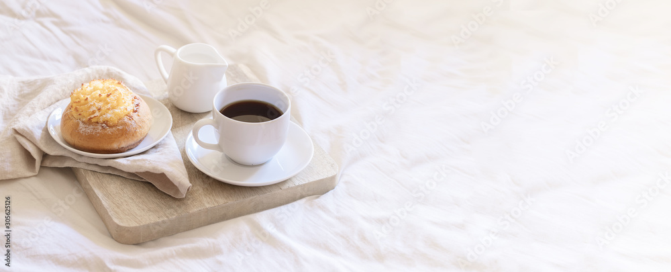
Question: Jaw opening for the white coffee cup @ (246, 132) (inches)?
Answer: 3.9 in, roughly.

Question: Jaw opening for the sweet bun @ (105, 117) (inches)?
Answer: 4.2 in, roughly.

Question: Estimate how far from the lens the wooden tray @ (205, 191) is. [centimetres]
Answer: I'd estimate 82.6 cm.

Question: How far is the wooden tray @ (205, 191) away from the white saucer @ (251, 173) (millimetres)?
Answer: Approximately 60 mm.

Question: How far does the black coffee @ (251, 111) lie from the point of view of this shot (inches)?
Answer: Somewhere near 33.7 in.

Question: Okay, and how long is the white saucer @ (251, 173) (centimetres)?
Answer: Maybe 14.6 cm.

